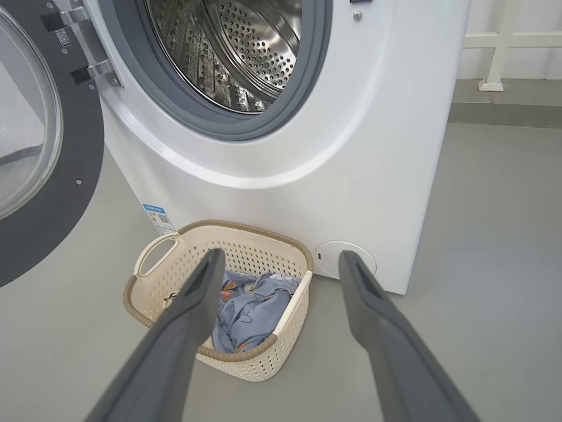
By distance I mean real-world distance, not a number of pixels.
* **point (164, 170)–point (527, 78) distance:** 47.2 inches.
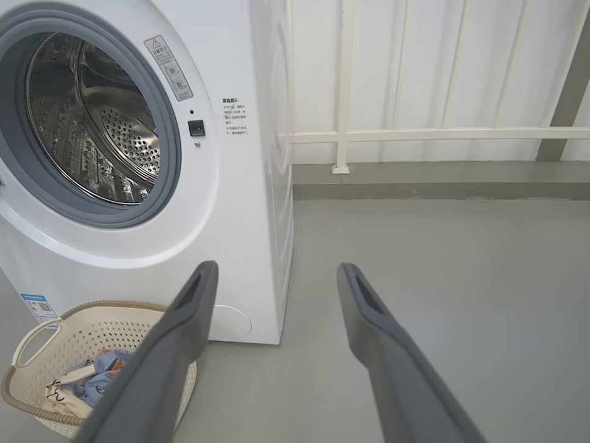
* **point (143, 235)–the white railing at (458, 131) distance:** 44.6 inches.
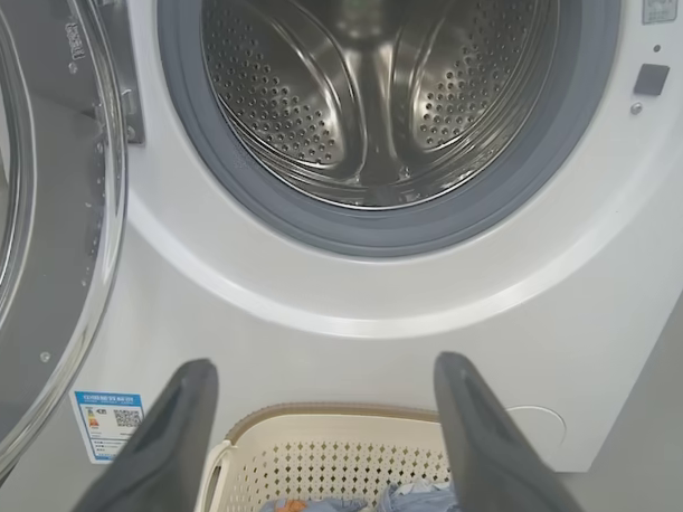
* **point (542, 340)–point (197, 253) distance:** 12.7 inches.
